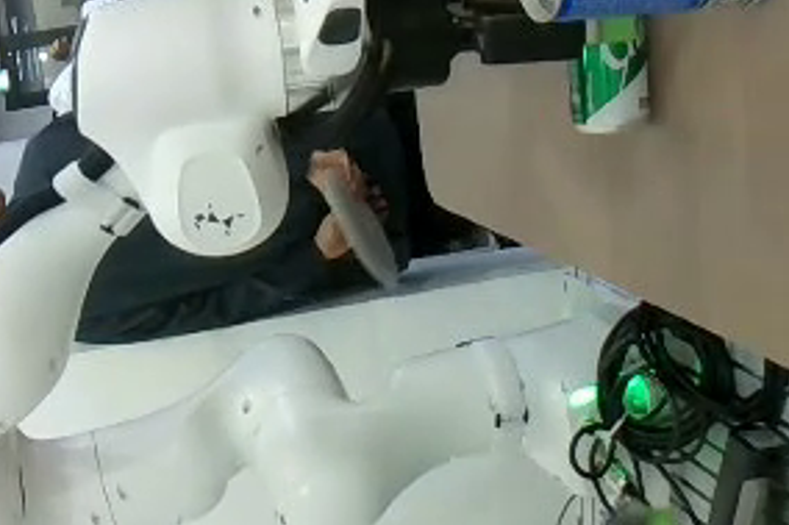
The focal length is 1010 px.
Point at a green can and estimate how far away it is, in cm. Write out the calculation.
Pixel: (612, 76)
Edges: (570, 75), (648, 75)
Size in pixels = 648 - 570 = 78 px
Real size: about 5.1 cm
Depth = focal length * real size / size in pixels = 1010 * 5.1 / 78 = 66.0 cm
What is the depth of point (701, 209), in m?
0.607
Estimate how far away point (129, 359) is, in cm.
175.9
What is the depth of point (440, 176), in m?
1.078
